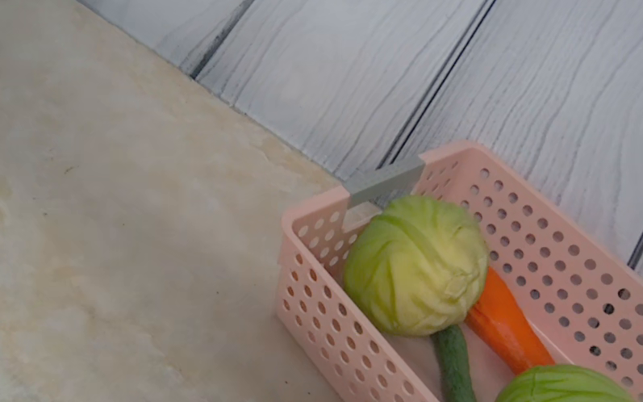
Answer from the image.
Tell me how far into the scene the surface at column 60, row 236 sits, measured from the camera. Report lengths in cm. That's 38.1 centimetres.
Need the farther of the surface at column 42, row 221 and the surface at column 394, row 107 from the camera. The surface at column 394, row 107 is more distant.
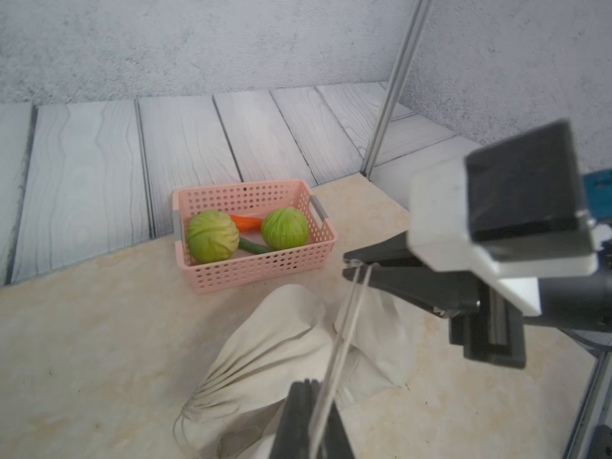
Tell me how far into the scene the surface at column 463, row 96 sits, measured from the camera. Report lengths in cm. That's 66.2 centimetres.
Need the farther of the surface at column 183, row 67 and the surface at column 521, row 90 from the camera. The surface at column 521, row 90 is more distant.
